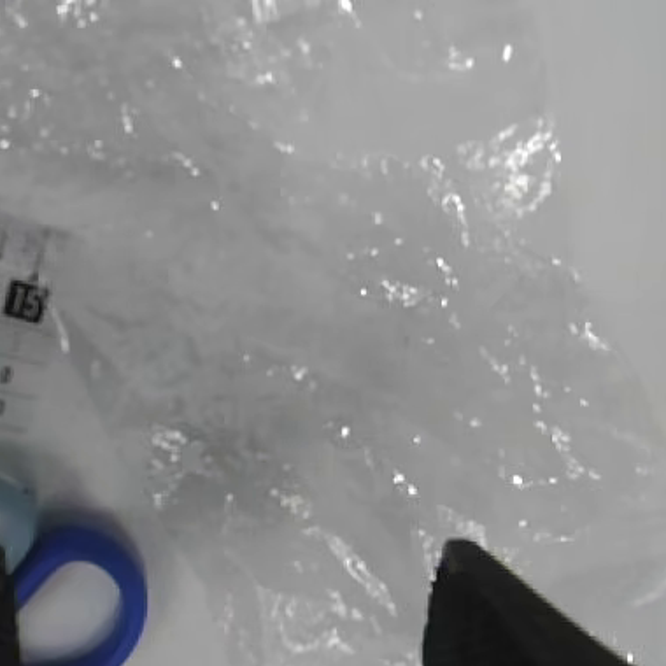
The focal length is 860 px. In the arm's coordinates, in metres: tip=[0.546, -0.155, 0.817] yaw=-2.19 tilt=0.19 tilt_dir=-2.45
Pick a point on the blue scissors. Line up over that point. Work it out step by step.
Blue scissors: pixel (35, 556)
Spot straight below the gripper: (191, 477)
Error right in the picture ≈ -0.026 m
Error up in the picture ≈ -0.009 m
Picture right, in the arm's axes = (cos(yaw), sin(yaw)) = (cos(-2.19), sin(-2.19)) = (-0.580, -0.814)
Picture up, in the arm's axes = (-sin(yaw), cos(yaw)) = (0.814, -0.580)
Move = error right × picture right + error up × picture up = -0.026 × (-0.580, -0.814) + (-0.009) × (0.814, -0.580) = (0.008, 0.026) m
New position = tip + move = (0.546, -0.155) + (0.008, 0.026) = (0.554, -0.129) m
Length of the move = √(0.008² + 0.026²) = 0.027 m
Already lined up (within 0.02 m)? 0.027 ≥ 0.02, so no
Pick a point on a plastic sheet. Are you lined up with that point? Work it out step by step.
Plastic sheet: pixel (339, 367)
Spot straight below the gripper: (191, 477)
Error right in the picture ≈ 0.024 m
Error up in the picture ≈ 0.017 m
Picture right, in the arm's axes = (cos(yaw), sin(yaw)) = (cos(-2.19), sin(-2.19)) = (-0.580, -0.814)
Picture up, in the arm's axes = (-sin(yaw), cos(yaw)) = (0.814, -0.580)
Move = error right × picture right + error up × picture up = 0.024 × (-0.580, -0.814) + 0.017 × (0.814, -0.580) = (0.000, -0.029) m
New position = tip + move = (0.546, -0.155) + (0.000, -0.029) = (0.546, -0.184) m
Length of the move = √(0.000² + (-0.029)²) = 0.029 m
Lined up (within 0.02 m)? 0.029 ≥ 0.02, so no
